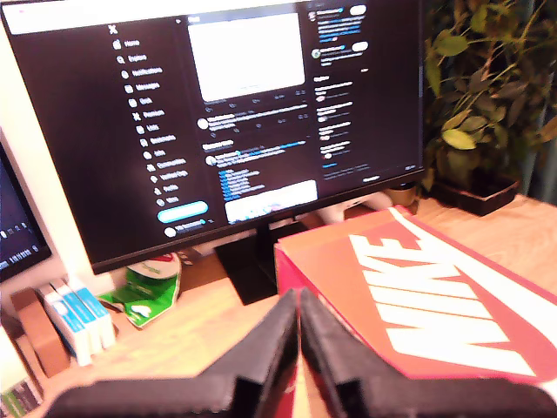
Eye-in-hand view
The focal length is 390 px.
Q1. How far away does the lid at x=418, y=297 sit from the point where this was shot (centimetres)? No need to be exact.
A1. 43

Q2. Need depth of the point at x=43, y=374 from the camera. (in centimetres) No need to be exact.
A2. 52

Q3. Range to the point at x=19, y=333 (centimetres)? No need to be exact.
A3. 59

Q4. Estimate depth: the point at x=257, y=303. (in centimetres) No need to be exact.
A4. 61

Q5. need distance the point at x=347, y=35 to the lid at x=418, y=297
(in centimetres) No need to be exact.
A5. 38

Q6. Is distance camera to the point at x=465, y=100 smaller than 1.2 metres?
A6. yes

